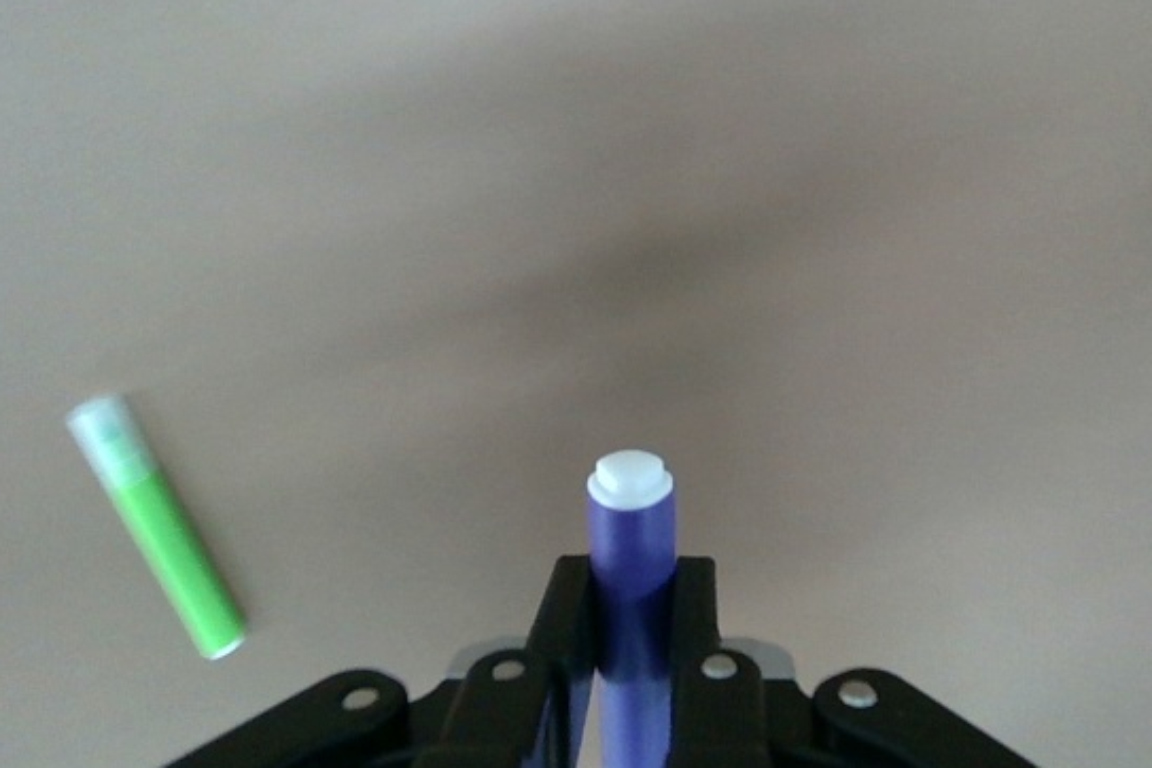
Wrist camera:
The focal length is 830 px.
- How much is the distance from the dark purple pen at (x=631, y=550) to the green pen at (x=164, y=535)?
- ~28.2 centimetres
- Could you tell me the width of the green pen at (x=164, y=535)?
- ~2.4 centimetres
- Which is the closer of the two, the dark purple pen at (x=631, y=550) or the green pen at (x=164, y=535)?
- the dark purple pen
